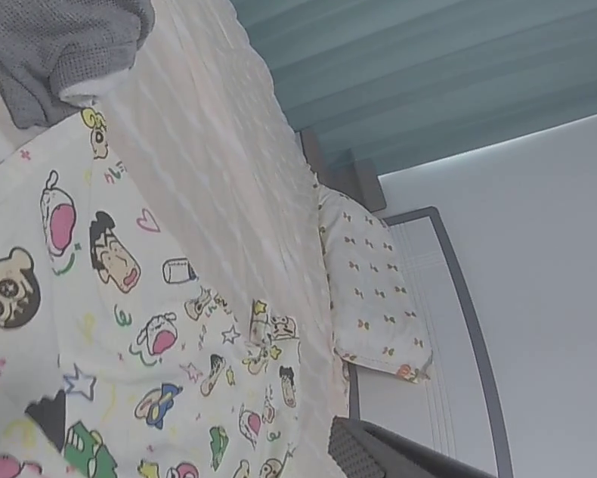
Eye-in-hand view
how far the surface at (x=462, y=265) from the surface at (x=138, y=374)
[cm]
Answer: That's roughly 149.1 cm.
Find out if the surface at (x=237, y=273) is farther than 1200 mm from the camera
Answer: No
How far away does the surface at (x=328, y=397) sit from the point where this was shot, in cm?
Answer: Maybe 91.9 cm.
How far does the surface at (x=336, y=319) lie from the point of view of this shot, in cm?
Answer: 112.9 cm, roughly.
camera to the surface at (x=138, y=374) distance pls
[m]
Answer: I'd say 0.263 m.
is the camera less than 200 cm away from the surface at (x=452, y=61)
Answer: Yes
